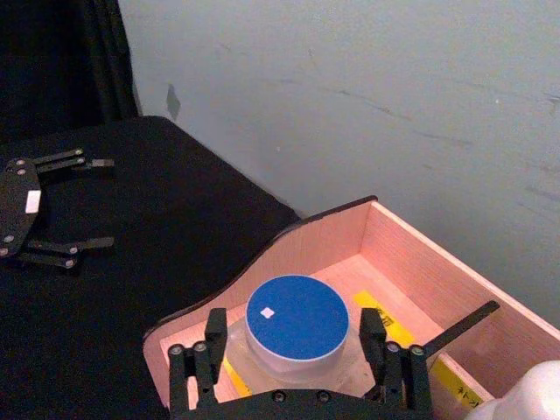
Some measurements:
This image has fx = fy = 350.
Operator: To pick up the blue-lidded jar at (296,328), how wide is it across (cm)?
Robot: 4.4cm.
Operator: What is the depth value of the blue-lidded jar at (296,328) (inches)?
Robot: 5.8in.
